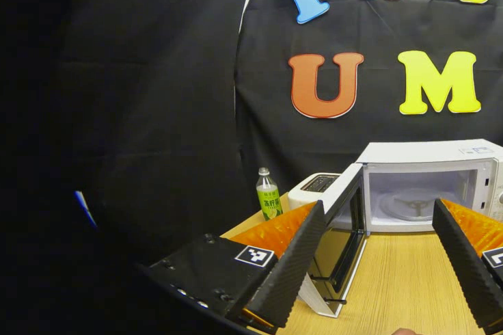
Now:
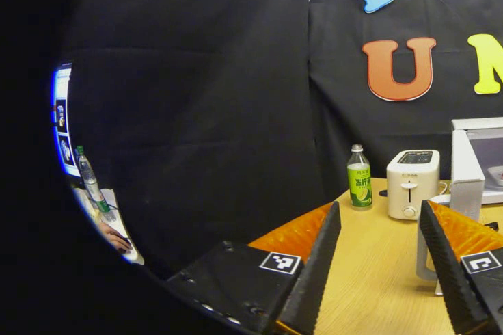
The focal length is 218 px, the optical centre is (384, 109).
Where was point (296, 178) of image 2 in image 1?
[224, 190]
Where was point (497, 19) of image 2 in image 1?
[434, 34]
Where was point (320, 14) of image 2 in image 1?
[253, 22]
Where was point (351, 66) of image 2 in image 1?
[277, 80]
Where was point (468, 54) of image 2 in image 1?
[397, 71]
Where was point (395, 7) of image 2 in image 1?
[327, 19]
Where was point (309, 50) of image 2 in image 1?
[239, 61]
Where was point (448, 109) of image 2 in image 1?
[370, 129]
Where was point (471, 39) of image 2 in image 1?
[401, 56]
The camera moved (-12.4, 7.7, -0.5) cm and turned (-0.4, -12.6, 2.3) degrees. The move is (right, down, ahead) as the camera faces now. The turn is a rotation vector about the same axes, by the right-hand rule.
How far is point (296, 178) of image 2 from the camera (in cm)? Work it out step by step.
Match in image 1: (224, 190)
Lens distortion: too large to triangulate
Depth by eye ≈ 77.5 cm
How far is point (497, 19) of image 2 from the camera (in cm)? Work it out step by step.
Match in image 1: (434, 34)
Lens distortion: too large to triangulate
Depth by eye ≈ 80.2 cm
